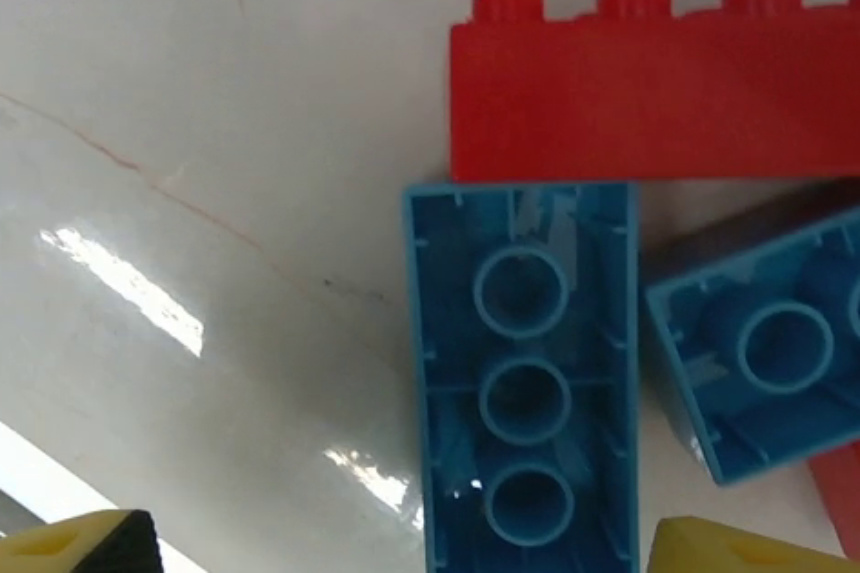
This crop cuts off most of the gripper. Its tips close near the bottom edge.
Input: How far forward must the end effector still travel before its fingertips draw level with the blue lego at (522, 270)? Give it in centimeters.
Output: 2.8 cm
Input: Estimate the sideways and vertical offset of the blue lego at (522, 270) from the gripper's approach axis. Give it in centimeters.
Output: right: 1.8 cm, then up: 2.8 cm
